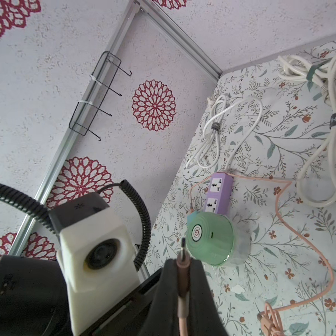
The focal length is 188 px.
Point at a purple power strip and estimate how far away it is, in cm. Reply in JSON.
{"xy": [219, 190], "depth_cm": 46.0}
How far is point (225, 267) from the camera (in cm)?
40.5
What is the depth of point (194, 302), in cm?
6.8
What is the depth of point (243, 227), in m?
0.408
